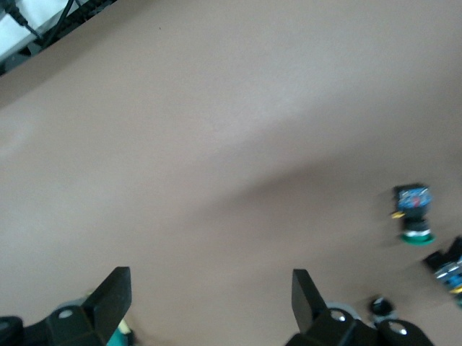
What depth does the camera see the green-capped button at pixel x=413, y=215 at, in cm?

37.2 cm

The green-capped button at pixel x=413, y=215: left or right of the hand?

Right

